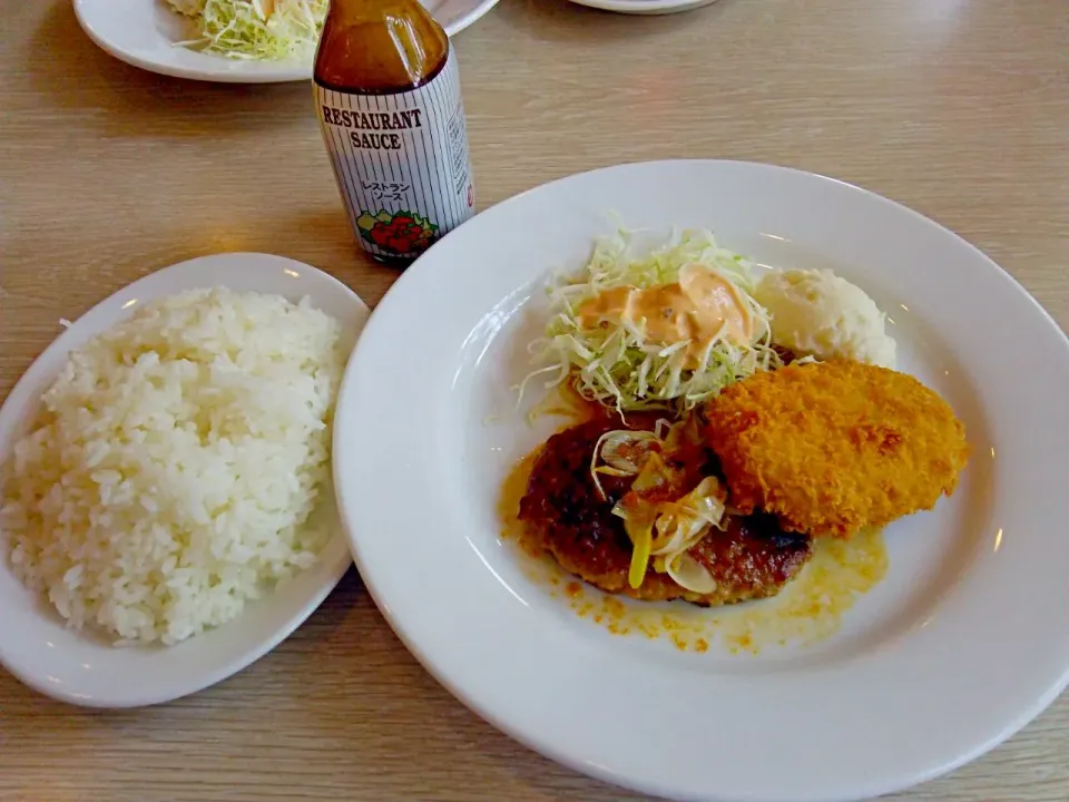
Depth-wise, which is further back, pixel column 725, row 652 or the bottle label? the bottle label
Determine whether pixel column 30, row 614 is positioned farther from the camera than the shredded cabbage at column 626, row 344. no
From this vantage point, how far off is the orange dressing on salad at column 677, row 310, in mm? about 433 millimetres
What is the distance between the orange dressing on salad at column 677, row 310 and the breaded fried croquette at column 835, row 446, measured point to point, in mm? about 86 millimetres
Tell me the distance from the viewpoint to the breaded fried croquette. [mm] about 383 millimetres
